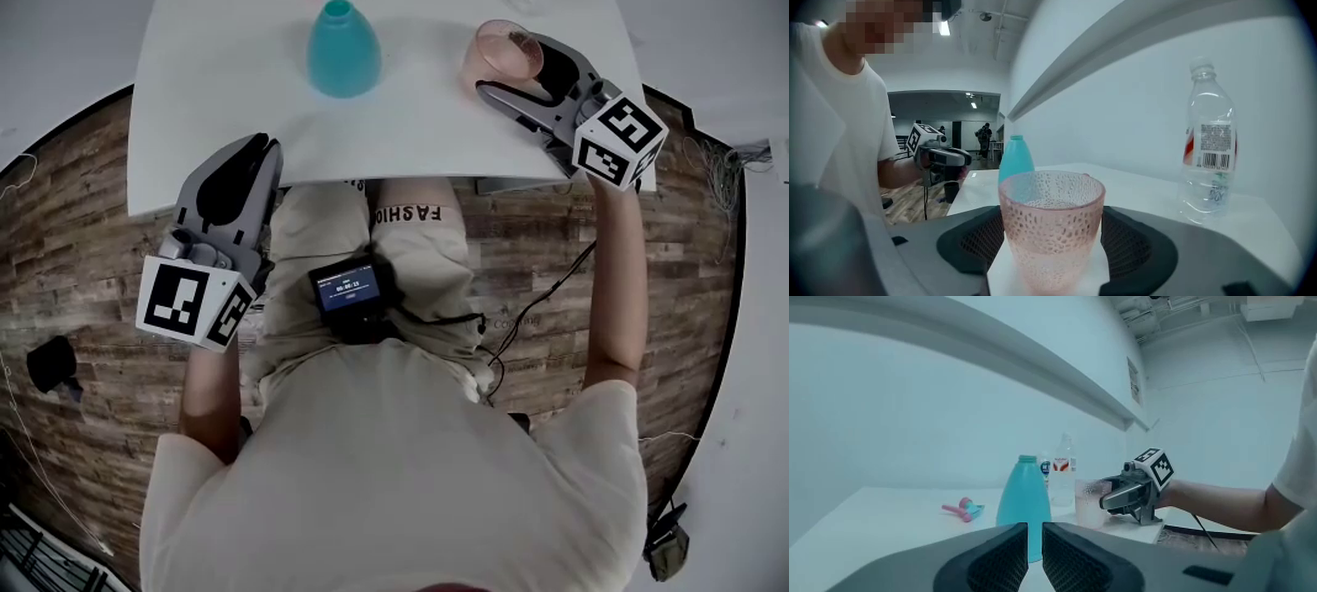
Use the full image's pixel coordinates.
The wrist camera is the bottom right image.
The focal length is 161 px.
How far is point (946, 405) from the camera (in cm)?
60.3
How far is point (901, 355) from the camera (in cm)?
47.9
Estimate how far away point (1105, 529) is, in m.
0.296
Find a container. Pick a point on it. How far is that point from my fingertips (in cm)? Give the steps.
Where the fingertips would meet: pixel (1046, 518), depth ≈ 11.0 cm
Container: pixel (1025, 489), depth ≈ 20.9 cm
Forward = object depth - fingertip depth = 20.9 - 11.0 = 9.9 cm
Right of the fingertips ≈ -2.2 cm
Down from the fingertips ≈ 0.6 cm
Distance = √(forward² + right² + down²) = √(9.9² + (-2.2)² + 0.6²) = 10.2 cm
